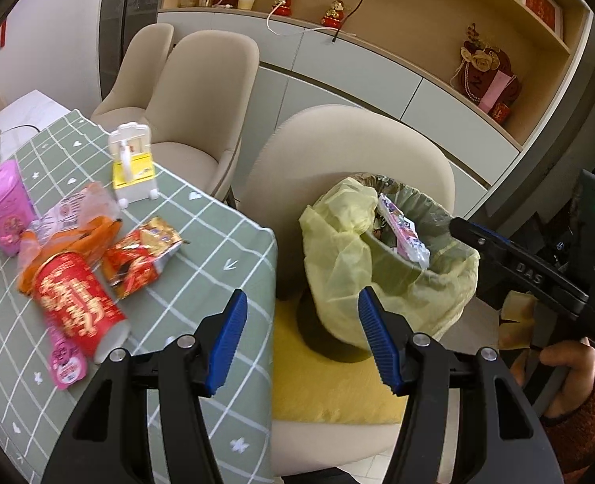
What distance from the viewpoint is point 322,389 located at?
389 mm

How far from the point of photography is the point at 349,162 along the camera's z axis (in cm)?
33.4

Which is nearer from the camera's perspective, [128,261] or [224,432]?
[224,432]

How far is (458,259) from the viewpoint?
11.27 inches

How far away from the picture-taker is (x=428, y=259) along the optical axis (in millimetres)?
273

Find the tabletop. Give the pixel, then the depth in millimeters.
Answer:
(209, 236), 257 millimeters

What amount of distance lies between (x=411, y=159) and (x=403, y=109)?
1.458 ft

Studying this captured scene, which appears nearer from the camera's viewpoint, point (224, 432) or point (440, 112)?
point (224, 432)

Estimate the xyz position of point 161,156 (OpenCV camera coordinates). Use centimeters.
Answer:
(-51.7, -31.8, 77.9)

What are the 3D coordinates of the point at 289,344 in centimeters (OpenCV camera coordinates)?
(-1.5, 18.3, 41.0)

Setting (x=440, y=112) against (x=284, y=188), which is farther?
(x=440, y=112)

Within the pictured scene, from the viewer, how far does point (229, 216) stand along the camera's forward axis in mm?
279

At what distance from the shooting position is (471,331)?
1.227 meters

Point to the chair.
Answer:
[344, 148]

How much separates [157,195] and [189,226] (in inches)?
2.55

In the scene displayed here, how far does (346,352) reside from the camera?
383 mm

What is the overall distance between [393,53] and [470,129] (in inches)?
18.14

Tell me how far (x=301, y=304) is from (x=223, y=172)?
1.617 ft

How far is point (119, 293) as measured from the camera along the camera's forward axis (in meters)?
0.171
